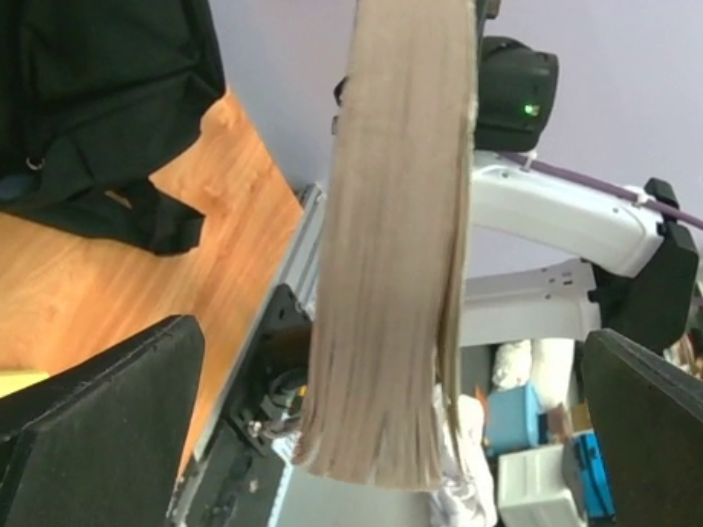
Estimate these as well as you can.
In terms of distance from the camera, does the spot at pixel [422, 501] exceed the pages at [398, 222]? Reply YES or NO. YES
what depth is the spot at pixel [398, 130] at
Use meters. 0.142 meters
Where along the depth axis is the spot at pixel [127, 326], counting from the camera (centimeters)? 54.1 centimeters
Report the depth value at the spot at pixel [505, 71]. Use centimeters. 42.7 centimeters
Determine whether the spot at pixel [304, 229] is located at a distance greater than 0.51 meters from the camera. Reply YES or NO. YES
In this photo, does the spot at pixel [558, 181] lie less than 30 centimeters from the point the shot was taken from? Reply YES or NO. NO
